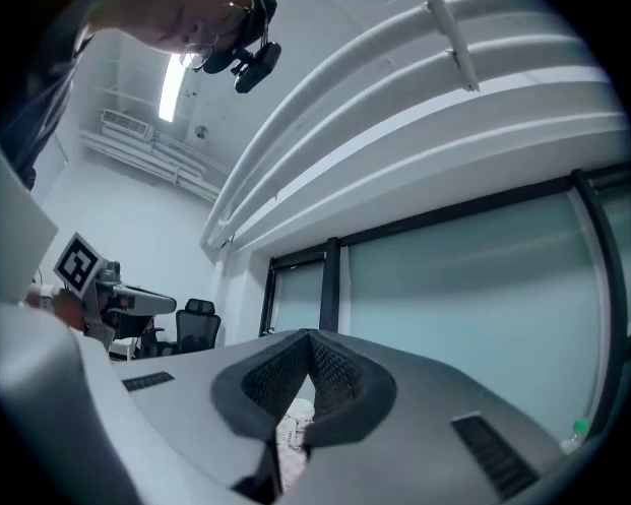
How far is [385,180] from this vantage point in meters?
0.666

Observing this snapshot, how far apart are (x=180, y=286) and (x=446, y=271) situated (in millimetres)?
2692

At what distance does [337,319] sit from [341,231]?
1.980ft

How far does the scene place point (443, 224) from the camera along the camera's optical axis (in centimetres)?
69.8

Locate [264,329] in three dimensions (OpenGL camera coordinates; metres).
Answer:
(-0.533, -0.812, -1.471)

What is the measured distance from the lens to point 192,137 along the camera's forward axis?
1.499m

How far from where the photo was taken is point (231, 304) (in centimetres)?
163.8

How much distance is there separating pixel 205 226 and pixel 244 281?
0.784 m

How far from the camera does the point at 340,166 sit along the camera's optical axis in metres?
0.773

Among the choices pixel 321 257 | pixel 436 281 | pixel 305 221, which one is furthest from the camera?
pixel 321 257

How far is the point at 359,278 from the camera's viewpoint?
99.2cm

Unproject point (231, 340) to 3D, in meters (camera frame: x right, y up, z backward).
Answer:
(-0.894, -0.940, -1.378)

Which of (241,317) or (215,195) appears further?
(215,195)

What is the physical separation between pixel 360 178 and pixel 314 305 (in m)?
0.964

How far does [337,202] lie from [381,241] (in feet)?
1.244

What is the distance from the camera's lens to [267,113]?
1353 millimetres

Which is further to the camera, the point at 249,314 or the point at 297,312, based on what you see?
the point at 249,314

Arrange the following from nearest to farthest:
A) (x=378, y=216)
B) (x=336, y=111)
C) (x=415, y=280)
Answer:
(x=336, y=111)
(x=415, y=280)
(x=378, y=216)

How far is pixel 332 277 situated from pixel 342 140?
81.3 centimetres

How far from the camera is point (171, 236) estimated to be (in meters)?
1.653

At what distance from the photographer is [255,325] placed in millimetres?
1461

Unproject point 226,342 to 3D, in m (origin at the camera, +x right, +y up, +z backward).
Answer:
(-1.033, -1.048, -1.478)

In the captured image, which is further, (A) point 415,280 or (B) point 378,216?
(B) point 378,216
